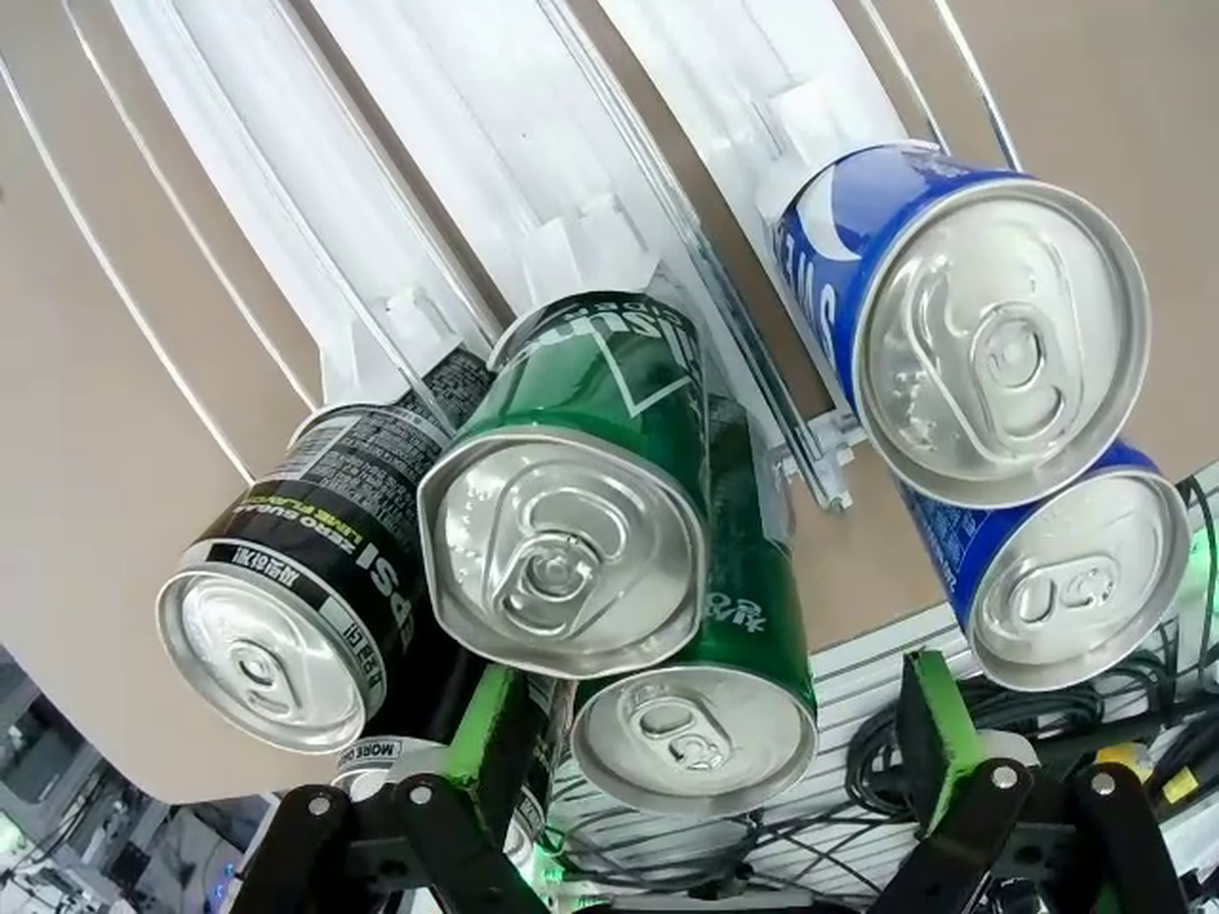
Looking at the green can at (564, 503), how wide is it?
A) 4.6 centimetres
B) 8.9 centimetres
A
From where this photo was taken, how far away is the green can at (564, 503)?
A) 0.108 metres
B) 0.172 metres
A
